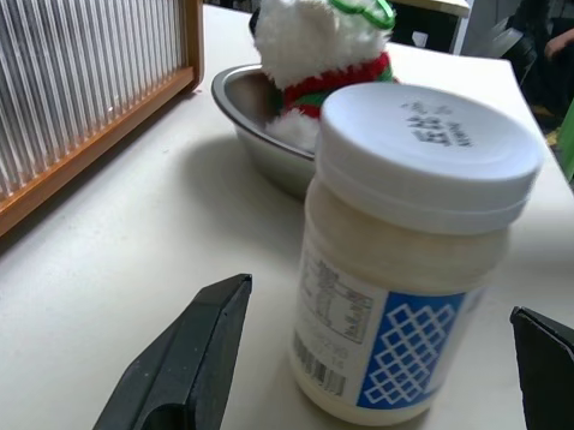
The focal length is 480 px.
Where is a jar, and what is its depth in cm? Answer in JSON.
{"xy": [426, 172], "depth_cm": 11.8}
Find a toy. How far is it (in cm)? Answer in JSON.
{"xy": [322, 33], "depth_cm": 26.6}
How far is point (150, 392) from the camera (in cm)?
6.8
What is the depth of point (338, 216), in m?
0.138
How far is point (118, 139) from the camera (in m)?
0.301
